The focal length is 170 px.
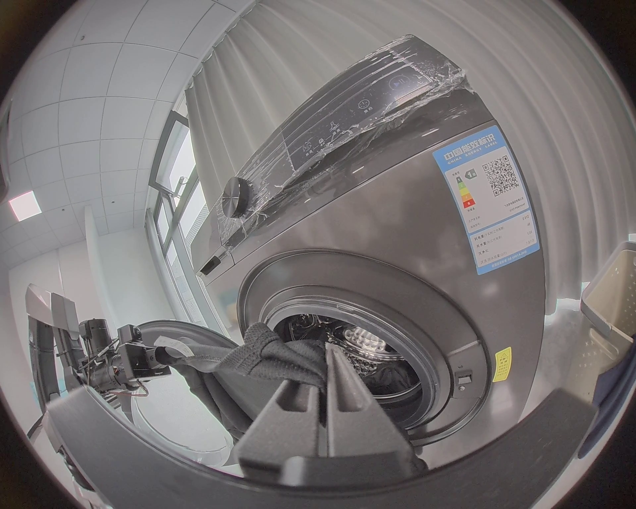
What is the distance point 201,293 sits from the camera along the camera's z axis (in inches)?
89.67

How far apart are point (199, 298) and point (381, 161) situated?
116.54 inches

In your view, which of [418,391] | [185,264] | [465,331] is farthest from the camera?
[185,264]

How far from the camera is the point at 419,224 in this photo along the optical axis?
0.132 metres

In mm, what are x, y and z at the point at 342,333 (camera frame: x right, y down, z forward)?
(89, 299, 608)

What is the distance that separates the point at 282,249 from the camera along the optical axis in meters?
0.217

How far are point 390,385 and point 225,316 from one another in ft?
1.485

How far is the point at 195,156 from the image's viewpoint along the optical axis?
112.6cm

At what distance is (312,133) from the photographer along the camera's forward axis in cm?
15.2

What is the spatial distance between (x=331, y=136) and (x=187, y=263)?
117.29 inches

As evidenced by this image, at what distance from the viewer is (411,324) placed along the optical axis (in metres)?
0.167

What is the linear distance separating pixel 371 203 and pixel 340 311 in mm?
129

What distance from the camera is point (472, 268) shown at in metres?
0.117

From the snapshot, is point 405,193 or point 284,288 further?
point 284,288

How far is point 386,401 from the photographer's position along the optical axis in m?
0.286

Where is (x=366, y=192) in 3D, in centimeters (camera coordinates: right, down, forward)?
(4.3, -5.6, 14.7)

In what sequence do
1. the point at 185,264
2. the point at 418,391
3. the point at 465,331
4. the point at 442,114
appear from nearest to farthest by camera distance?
the point at 442,114 < the point at 465,331 < the point at 418,391 < the point at 185,264

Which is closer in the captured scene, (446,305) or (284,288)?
(446,305)

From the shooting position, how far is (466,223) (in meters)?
0.112

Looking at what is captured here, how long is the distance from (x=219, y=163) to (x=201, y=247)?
3.248 feet

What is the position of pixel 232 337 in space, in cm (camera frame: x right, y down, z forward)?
(-23.1, 22.6, 40.5)

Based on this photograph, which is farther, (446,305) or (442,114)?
(446,305)

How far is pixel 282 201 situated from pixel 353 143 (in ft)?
0.329
